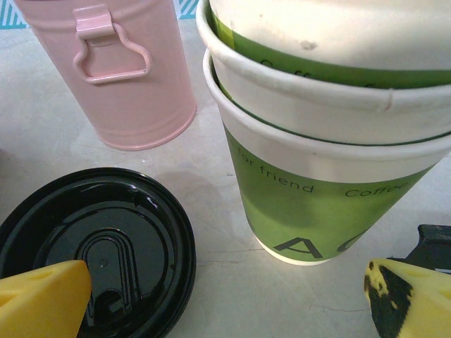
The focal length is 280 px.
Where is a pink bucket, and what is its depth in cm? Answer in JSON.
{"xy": [115, 51], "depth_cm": 15.8}
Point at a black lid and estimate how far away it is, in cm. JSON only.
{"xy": [111, 218], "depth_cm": 15.1}
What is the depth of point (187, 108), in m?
0.227
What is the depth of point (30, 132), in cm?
25.4
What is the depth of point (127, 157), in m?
0.222
